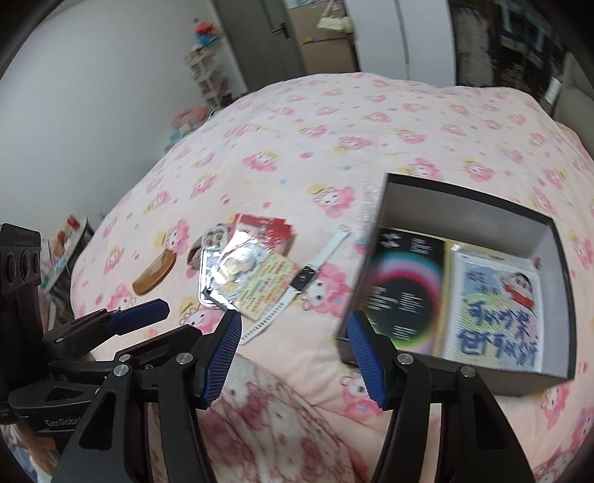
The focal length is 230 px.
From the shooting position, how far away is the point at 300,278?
335 mm

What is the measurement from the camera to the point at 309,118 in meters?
0.668

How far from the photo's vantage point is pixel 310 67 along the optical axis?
1.538 m

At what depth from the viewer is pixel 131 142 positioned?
1.481m

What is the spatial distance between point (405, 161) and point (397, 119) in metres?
0.245

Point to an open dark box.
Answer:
[557,290]

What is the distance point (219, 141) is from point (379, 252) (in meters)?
0.687

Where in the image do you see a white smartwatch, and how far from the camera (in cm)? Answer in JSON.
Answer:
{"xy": [297, 286], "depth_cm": 32.9}

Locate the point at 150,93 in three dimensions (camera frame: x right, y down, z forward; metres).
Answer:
(-1.331, -1.485, 1.409)

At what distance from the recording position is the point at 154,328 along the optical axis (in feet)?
1.090

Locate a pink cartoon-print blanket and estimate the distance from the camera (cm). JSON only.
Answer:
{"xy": [297, 123], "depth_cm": 65.5}

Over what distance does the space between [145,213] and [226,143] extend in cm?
32.9

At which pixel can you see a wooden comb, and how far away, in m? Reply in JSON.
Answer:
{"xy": [154, 273], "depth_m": 0.404}

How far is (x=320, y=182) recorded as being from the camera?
1.496 feet

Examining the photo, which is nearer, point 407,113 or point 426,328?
point 426,328

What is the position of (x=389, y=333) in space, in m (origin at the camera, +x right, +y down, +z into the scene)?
(0.106, 0.087, 0.225)

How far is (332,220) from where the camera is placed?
39.0 cm

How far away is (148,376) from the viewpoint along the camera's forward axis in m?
0.065

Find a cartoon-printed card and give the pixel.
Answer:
(498, 308)

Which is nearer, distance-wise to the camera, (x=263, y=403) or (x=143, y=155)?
(x=263, y=403)

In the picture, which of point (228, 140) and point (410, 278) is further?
point (228, 140)

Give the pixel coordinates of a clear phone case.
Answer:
(212,245)

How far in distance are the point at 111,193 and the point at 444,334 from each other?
2.257 meters
